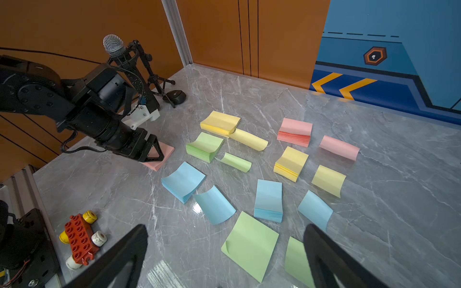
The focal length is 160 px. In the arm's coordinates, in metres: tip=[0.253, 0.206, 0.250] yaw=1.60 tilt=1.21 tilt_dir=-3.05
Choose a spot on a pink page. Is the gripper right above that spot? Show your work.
Pink page: pixel (341, 148)
Going straight down, the gripper lands at: (249, 276)
Error right in the picture: about 0.235 m
Error up in the picture: about 0.217 m
Picture right, in the arm's axes = (cos(yaw), sin(yaw)) = (cos(1.60), sin(1.60)) = (-0.029, 1.000)
Picture up, in the arm's axes = (-sin(yaw), cos(yaw)) = (-1.000, -0.029)
Move = error right * picture right + error up * picture up = 0.235 * (-0.029, 1.000) + 0.217 * (-1.000, -0.029) = (-0.224, 0.229) m
Goal = tip + move = (0.253, 0.206) + (-0.224, 0.229) = (0.029, 0.435) m
Distance to move = sqrt((-0.224)^2 + 0.229^2) = 0.320 m
Lined up (within 0.02 m)? 0.320 >= 0.02, so no
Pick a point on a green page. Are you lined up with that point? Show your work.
Green page: pixel (248, 246)
Going straight down, the gripper lands at: (249, 276)
Error right in the picture: about 0.002 m
Error up in the picture: about 0.038 m
Picture right, in the arm's axes = (cos(yaw), sin(yaw)) = (cos(1.60), sin(1.60)) = (-0.029, 1.000)
Picture up, in the arm's axes = (-sin(yaw), cos(yaw)) = (-1.000, -0.029)
Move = error right * picture right + error up * picture up = 0.002 * (-0.029, 1.000) + 0.038 * (-1.000, -0.029) = (-0.038, 0.001) m
Goal = tip + move = (0.253, 0.206) + (-0.038, 0.001) = (0.215, 0.207) m
Distance to move = sqrt((-0.038)^2 + 0.001^2) = 0.038 m
Lined up (within 0.02 m)? 0.038 >= 0.02, so no
